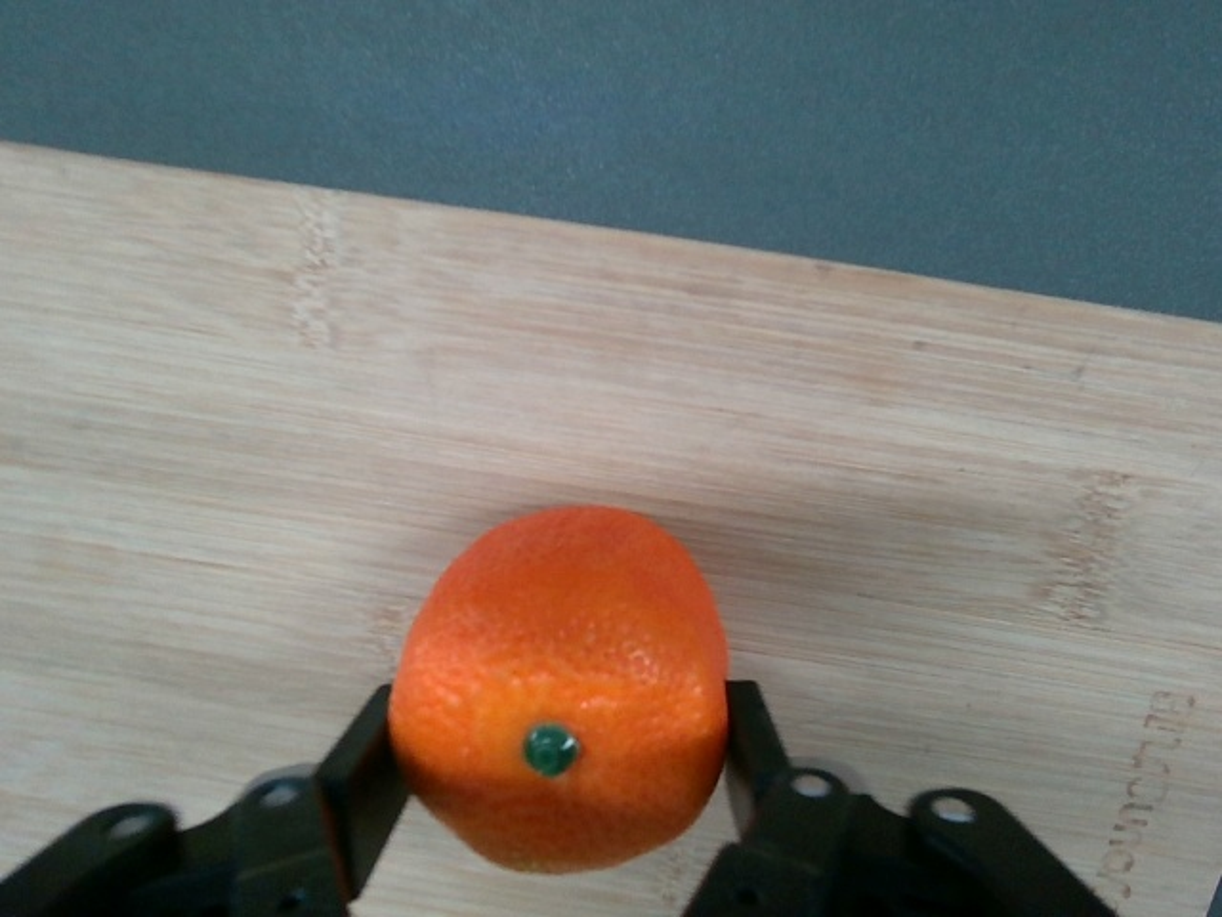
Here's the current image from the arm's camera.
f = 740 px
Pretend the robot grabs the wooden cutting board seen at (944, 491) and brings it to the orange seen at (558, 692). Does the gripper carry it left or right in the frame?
left

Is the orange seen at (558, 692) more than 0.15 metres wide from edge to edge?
nope

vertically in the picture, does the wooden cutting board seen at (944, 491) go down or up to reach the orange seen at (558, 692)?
down

